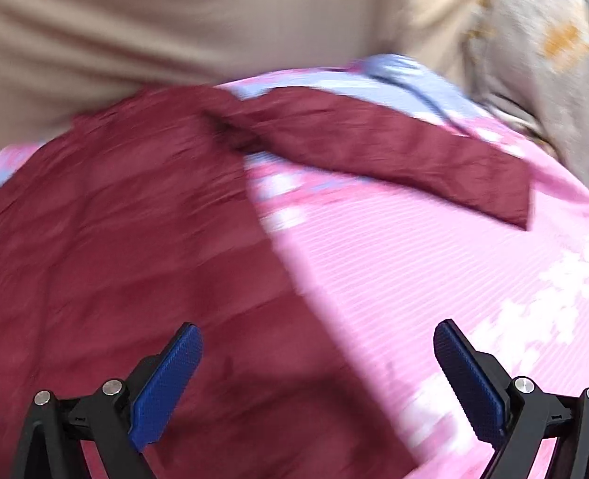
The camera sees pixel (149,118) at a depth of 37.2 cm.
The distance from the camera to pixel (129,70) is 45.4 cm.
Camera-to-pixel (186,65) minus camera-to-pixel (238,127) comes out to 13.1 cm.
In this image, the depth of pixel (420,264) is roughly 24.2 cm.
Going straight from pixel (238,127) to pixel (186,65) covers 29.0 cm.
